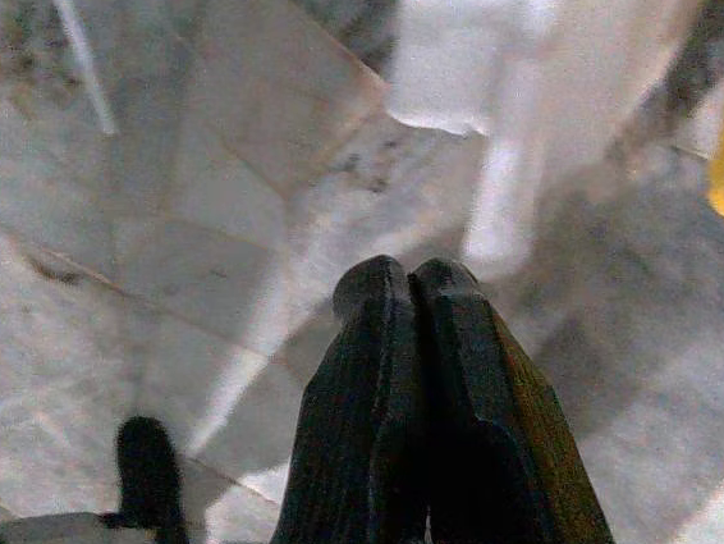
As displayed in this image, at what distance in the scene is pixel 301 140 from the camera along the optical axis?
0.66 metres

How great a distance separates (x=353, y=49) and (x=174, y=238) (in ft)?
1.11

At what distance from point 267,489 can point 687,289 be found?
1.839ft

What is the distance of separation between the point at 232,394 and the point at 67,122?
425 millimetres

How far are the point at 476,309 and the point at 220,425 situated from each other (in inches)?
25.10

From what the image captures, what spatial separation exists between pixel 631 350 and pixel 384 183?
357 millimetres

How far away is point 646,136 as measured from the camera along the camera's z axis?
2.047 ft

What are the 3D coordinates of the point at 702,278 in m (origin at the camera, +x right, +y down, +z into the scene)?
(0.405, 0.008, 0.608)

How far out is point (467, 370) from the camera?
65 millimetres

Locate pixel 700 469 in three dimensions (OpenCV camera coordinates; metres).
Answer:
(0.392, 0.228, 0.599)

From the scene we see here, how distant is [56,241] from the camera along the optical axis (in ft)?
2.24

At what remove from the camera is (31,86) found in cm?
69.6

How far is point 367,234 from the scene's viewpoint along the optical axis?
64.6cm

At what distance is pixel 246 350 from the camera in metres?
0.65

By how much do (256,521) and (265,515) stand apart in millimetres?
13

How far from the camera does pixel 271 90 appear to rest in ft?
2.20

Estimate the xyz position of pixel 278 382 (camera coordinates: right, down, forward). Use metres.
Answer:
(-0.105, 0.137, 0.650)

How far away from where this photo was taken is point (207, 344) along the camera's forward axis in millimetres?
659
